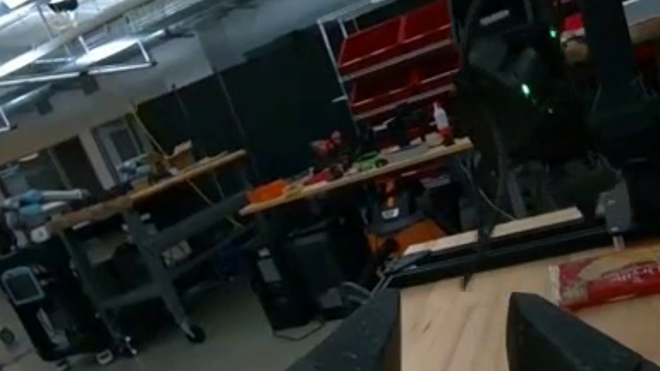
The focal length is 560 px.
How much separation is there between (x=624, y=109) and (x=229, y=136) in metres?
4.494

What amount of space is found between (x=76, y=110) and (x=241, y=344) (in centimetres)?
331.8

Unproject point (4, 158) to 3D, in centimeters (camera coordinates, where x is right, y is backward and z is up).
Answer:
(-286.8, -543.9, 22.4)

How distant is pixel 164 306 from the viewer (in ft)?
12.956

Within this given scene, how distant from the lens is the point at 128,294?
12.365ft

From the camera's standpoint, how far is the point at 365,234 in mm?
3180

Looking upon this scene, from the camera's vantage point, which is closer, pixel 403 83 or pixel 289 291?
pixel 289 291

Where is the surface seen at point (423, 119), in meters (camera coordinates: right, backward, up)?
(0.584, -3.415, 0.407)

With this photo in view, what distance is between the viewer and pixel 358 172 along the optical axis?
123.68 inches

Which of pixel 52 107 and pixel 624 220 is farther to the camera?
pixel 52 107

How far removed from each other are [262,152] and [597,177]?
4419 mm

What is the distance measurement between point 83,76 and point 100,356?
284.2cm

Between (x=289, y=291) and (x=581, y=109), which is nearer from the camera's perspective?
(x=581, y=109)

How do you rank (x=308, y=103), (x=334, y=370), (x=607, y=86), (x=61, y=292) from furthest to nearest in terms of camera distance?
(x=308, y=103) > (x=61, y=292) > (x=607, y=86) > (x=334, y=370)

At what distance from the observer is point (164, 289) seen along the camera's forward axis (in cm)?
366.3

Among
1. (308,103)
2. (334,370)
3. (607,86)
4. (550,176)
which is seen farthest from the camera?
(308,103)

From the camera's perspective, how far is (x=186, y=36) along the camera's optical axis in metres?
5.635

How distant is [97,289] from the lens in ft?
12.308

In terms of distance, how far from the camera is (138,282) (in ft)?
12.572

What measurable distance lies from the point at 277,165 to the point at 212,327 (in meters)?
1.519

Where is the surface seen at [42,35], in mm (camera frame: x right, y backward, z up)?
(-2480, -5353, 1304)

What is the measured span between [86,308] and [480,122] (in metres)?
3.867

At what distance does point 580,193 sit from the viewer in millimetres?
447
